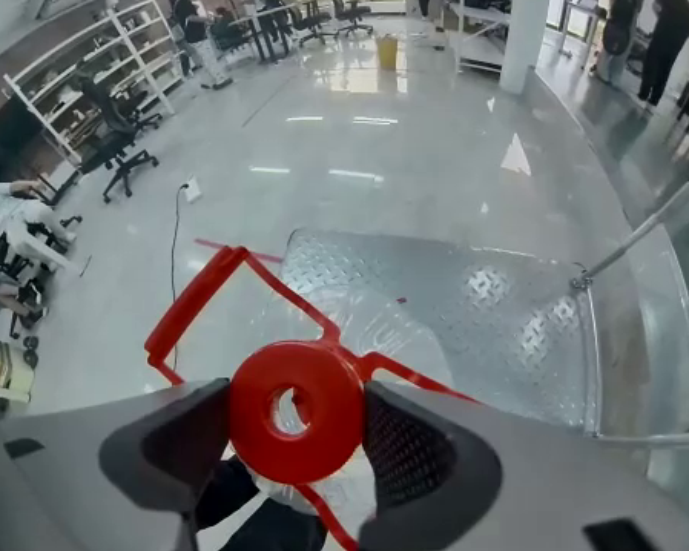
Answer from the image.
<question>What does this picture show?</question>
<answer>It shows a close view of a gripper holding a red ring-shaped item over a metal platform in a workshop-like room with shelves, chairs and a few people.</answer>
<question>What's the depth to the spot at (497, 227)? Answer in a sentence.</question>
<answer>From the viewpoint of this photo, the spot at (497, 227) is 0.970 m away.</answer>
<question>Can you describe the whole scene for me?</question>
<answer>A gripper holds a glossy red ring with red strips trailing from it, above a metal platform with a raised tread pattern. Around it is a bright indoor space with a shiny pale floor, white shelving on the left and black office chairs. A few people are partly visible near the edges, and a yellow bin-like object stands in the distance.</answer>
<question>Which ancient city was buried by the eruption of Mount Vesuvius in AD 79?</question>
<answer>Pompeii was buried by that eruption.</answer>
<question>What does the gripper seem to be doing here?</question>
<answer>It seems to be holding a red ring-shaped object with red straps or strips attached.</answer>
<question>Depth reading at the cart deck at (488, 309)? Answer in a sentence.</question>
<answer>The range from the camera to the cart deck at (488, 309) is 0.619 m.</answer>
